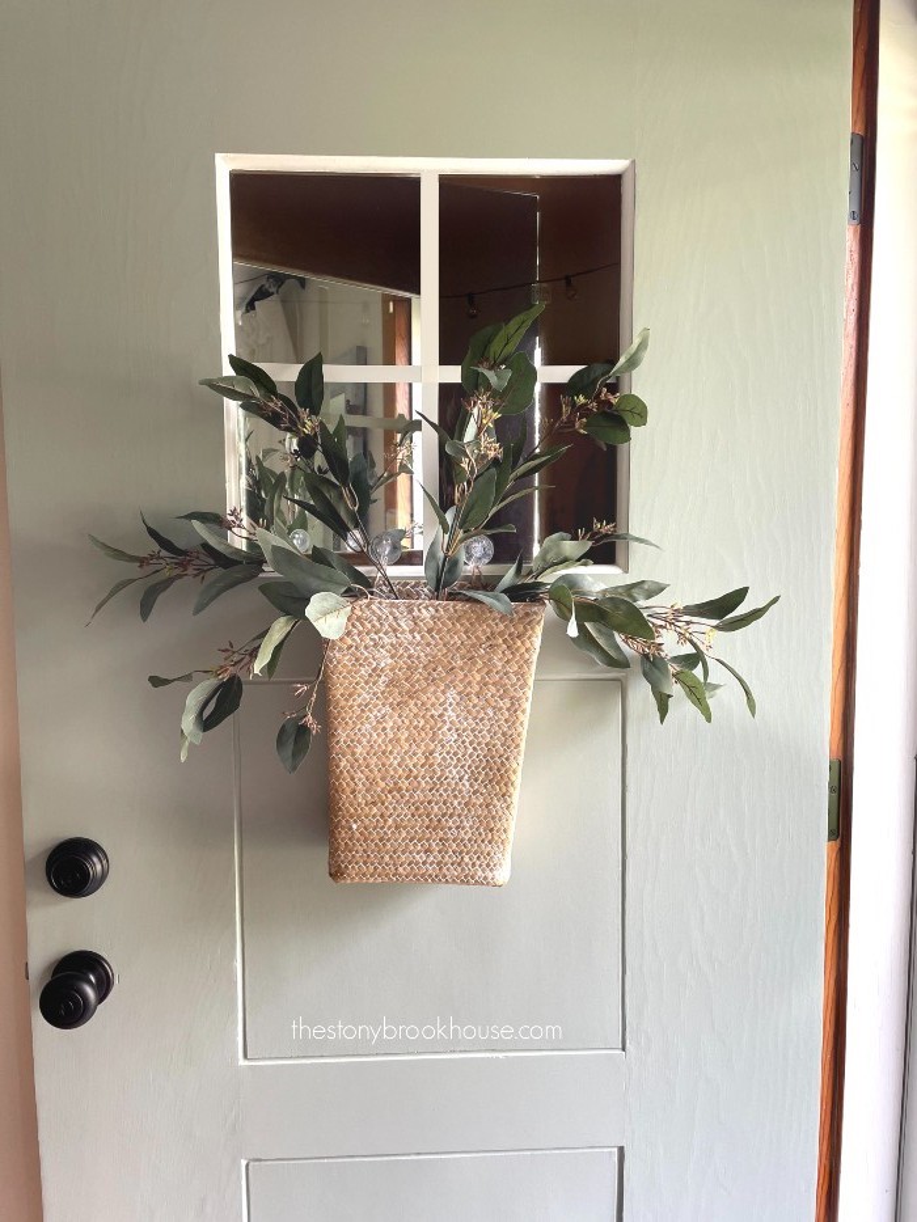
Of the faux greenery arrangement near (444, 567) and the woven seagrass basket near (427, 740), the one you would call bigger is the faux greenery arrangement.
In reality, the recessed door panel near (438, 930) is 46.1 centimeters wide.
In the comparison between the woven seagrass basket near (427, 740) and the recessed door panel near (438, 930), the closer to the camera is the woven seagrass basket.
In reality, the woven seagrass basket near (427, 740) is 20.3 centimeters wide.
